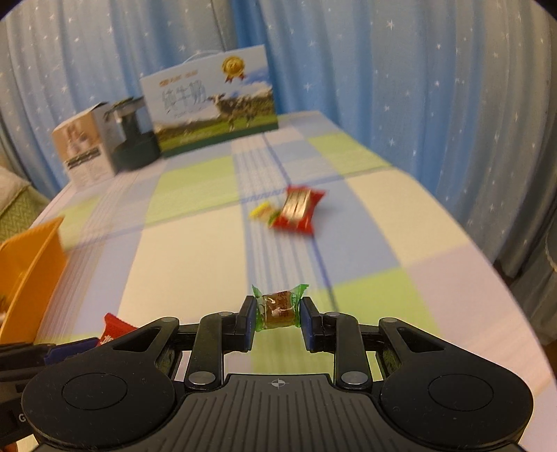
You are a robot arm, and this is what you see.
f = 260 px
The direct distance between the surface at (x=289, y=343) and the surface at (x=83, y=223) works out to 44.4 cm.
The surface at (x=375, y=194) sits 31.7 cm from the camera.
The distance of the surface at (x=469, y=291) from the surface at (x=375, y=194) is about 17.3 cm.
